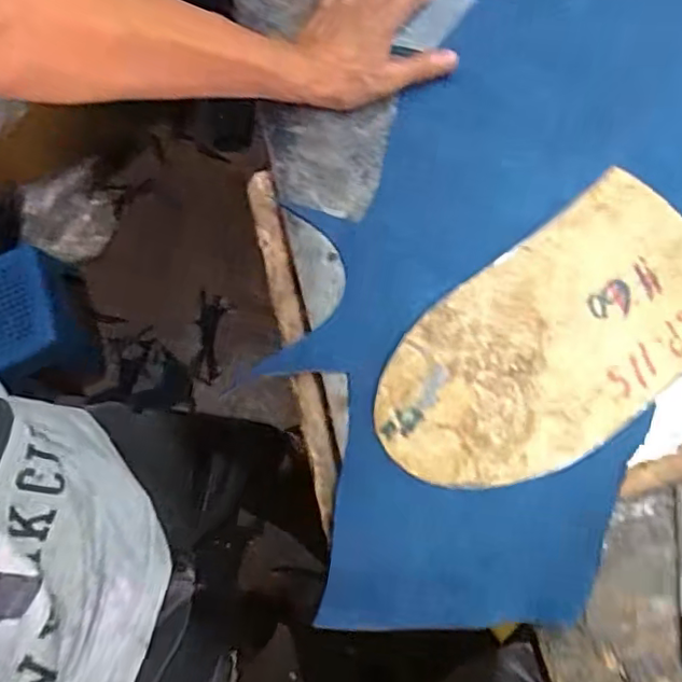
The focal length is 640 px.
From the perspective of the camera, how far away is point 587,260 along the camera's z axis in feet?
1.479

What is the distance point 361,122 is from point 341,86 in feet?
0.108

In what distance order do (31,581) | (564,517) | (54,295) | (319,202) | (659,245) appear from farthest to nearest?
(54,295)
(319,202)
(659,245)
(564,517)
(31,581)

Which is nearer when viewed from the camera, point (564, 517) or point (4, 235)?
point (564, 517)

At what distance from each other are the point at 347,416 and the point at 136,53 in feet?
0.827

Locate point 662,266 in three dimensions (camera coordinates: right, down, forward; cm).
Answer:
(23.6, -5.5, 44.1)

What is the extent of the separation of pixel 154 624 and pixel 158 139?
135.5 centimetres

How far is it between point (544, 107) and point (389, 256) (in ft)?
0.626

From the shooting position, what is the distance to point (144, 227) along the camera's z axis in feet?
5.222

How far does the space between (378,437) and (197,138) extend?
1372 mm

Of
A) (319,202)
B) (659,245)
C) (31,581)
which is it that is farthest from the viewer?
(319,202)

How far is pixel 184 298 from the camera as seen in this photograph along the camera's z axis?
1.534 meters

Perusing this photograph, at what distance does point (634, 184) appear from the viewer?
18.61 inches

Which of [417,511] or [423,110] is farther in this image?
[423,110]

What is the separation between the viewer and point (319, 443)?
44.3 centimetres

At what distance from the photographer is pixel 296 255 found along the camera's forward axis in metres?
0.485

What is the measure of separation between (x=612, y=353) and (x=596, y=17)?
0.312 m

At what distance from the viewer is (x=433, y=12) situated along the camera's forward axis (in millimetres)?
536

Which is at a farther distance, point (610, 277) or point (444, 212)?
point (444, 212)

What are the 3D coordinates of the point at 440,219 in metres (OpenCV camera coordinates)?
(0.078, -0.094, 0.486)

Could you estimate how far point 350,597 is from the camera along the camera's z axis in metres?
0.401

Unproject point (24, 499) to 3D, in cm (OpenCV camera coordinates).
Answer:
(-17.4, 8.8, 38.6)

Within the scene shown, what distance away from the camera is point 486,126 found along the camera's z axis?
0.511m
